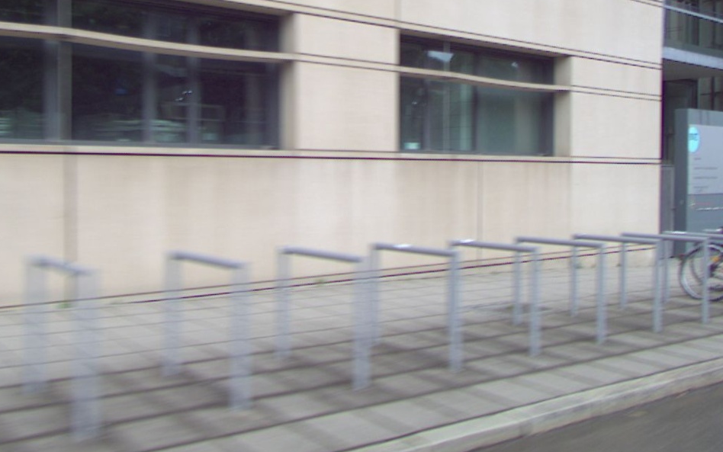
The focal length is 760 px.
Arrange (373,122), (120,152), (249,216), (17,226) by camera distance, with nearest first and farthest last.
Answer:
(17,226), (120,152), (249,216), (373,122)

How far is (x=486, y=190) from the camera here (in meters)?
12.2

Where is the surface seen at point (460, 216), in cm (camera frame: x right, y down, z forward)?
(147, -14, 1180)

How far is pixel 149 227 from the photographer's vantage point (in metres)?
8.38

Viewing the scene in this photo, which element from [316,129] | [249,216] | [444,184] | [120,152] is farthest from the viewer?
[444,184]

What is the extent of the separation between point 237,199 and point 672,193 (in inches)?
449

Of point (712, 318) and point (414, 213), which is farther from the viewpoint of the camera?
point (414, 213)

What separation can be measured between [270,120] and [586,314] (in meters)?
4.53

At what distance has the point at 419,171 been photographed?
11.2 metres

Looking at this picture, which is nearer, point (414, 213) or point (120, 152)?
point (120, 152)

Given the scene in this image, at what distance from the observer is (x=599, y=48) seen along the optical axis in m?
14.0

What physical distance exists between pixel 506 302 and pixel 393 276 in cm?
215

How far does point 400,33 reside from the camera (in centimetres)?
1141

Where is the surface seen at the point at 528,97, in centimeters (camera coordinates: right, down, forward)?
(301, -228, 1422)

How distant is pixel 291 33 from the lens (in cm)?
967

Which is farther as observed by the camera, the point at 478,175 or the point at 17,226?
the point at 478,175

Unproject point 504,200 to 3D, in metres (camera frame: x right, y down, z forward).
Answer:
(2.25, -0.41, 12.49)

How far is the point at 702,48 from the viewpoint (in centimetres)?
2160

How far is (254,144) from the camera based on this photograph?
987 cm

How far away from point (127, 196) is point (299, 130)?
2.51 metres

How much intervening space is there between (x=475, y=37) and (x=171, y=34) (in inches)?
204

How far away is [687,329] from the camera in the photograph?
8.02 metres

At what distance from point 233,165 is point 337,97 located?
184 centimetres
